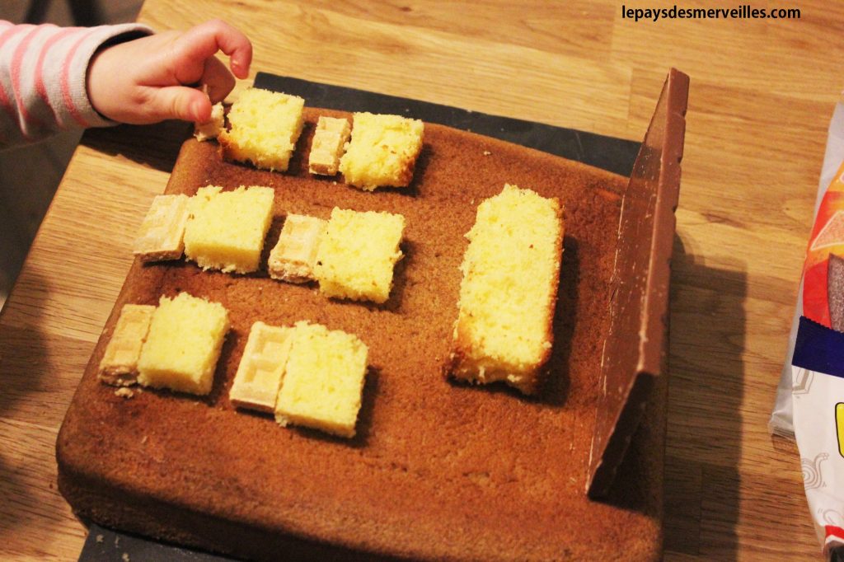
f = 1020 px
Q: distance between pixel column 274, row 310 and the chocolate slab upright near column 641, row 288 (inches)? 6.8 inches
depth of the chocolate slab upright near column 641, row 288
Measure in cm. 42.1 centimetres
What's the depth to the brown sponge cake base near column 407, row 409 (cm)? 46.1 centimetres
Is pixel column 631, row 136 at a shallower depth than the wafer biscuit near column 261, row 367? no
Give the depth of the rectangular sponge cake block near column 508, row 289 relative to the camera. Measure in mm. 475 millimetres
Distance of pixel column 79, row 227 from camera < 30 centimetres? no
